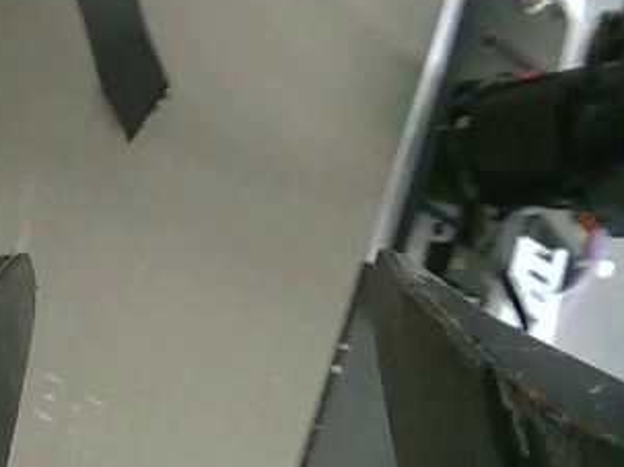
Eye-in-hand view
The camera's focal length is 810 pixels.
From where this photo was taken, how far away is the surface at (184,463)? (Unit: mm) It's 309mm away.
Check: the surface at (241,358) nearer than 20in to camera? Yep.
